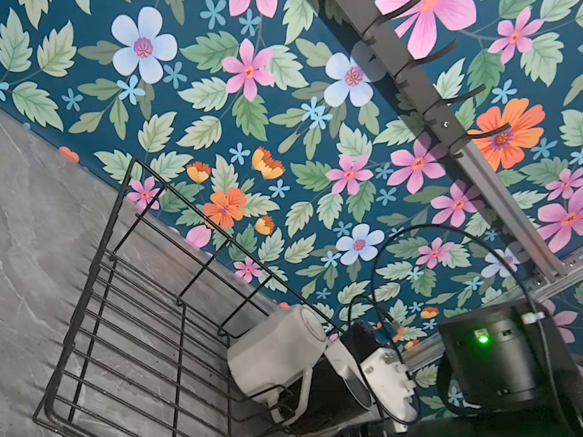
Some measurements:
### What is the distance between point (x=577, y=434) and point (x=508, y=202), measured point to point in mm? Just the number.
555

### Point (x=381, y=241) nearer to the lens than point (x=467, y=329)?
no

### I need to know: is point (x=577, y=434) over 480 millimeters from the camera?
no

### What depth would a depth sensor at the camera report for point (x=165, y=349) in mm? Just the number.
476

